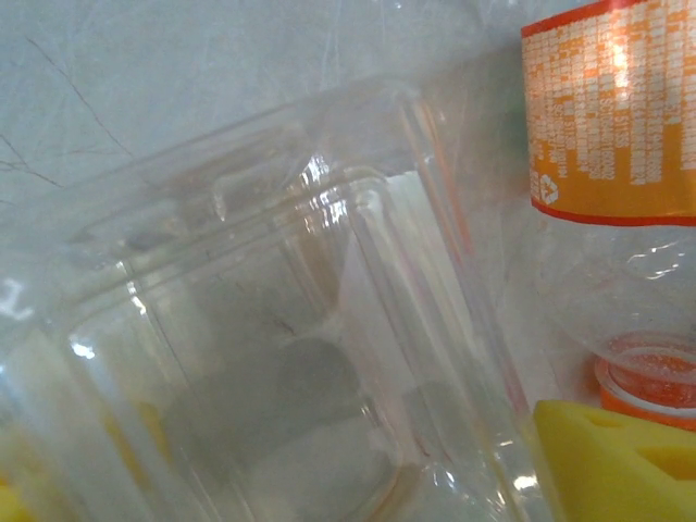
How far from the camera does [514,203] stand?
4.48 inches

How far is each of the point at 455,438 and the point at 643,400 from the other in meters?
0.048

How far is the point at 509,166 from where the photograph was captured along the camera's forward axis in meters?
0.112

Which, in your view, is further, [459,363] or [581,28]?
[459,363]

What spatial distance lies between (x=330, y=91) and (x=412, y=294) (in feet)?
0.170

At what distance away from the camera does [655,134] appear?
0.244ft

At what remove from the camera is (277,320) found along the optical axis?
0.097 meters

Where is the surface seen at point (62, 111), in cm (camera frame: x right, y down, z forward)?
(-5.3, -2.8, 7.9)

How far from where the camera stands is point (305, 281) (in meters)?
0.098

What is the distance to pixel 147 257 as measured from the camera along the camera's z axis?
87 mm

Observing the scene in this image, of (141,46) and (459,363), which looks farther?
(459,363)

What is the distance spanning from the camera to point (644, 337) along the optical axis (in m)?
0.123

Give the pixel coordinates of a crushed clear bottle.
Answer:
(273, 327)

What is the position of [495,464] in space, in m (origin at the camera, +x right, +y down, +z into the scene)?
(0.043, 0.057, 0.119)

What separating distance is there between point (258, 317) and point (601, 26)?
86 mm

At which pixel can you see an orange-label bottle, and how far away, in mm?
(614,109), 77 mm

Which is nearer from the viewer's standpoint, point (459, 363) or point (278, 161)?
point (278, 161)

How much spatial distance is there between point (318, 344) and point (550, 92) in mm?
73

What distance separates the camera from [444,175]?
0.349ft
